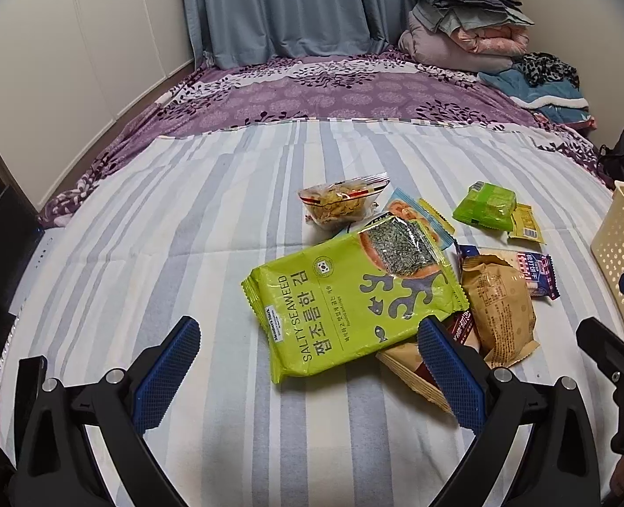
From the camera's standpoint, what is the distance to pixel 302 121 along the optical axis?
638 millimetres

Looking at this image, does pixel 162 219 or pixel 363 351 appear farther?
pixel 162 219

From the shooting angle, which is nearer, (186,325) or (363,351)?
(186,325)

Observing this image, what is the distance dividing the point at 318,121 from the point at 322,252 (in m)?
0.55

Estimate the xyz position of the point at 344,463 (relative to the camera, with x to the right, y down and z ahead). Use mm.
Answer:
(23, 147, 145)

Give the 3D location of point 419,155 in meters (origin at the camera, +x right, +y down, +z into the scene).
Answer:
(0.173, -0.155, 0.390)

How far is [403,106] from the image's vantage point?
2.282 ft

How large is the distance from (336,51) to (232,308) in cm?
143.4

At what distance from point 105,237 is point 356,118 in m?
0.62

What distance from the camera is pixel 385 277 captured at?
0.577ft

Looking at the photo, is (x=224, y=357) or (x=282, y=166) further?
(x=282, y=166)

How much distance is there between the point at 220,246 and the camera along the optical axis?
0.29 m

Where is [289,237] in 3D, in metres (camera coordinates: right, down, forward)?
(-0.024, -0.017, 0.288)

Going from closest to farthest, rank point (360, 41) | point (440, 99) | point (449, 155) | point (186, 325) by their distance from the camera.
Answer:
point (186, 325) < point (449, 155) < point (440, 99) < point (360, 41)

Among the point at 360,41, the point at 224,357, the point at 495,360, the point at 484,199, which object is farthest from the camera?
the point at 360,41

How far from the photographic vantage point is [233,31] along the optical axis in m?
1.00

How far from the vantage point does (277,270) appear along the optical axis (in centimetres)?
18.8

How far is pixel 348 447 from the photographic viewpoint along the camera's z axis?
0.503ft

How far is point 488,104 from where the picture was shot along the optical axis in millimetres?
733

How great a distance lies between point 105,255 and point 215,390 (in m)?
0.26

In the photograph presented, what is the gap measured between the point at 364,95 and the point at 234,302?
788 millimetres

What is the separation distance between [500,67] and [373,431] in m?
1.53

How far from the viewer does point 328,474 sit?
5.54 inches
